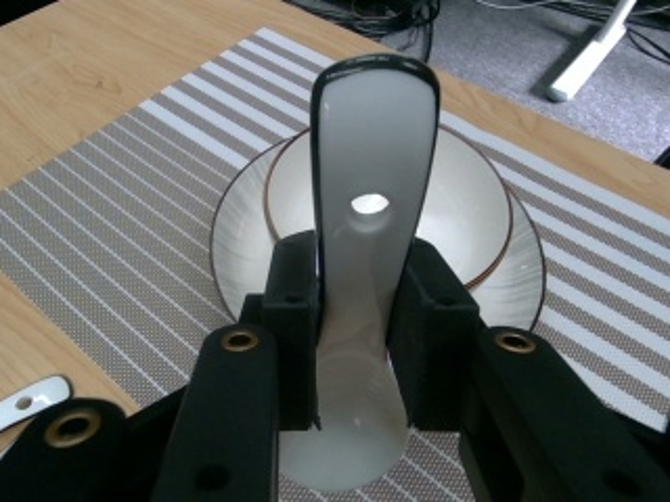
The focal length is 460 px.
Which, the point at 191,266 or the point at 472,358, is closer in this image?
the point at 472,358

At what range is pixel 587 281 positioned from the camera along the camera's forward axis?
0.286 m

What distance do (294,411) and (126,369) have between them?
18.9cm

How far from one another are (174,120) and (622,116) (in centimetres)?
141.4

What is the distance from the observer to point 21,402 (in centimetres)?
21.3

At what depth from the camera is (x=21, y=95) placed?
34.9 centimetres

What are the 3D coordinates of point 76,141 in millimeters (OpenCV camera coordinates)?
(-192, -81, 323)

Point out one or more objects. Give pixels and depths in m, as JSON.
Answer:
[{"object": "bowl", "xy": [470, 214], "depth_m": 0.237}, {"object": "white spoon", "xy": [371, 197], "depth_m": 0.079}]

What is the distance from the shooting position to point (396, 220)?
0.082m

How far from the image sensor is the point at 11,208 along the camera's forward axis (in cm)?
28.4

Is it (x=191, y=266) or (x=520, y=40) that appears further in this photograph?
(x=520, y=40)

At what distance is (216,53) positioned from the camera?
0.396 m

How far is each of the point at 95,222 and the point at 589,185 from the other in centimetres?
33.9

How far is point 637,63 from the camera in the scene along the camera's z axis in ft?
4.952

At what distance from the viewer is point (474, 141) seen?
0.351 metres

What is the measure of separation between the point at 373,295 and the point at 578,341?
0.219m

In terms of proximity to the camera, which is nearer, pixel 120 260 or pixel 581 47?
pixel 120 260

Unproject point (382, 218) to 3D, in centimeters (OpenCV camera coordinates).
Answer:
(0.8, -0.6, 8.2)
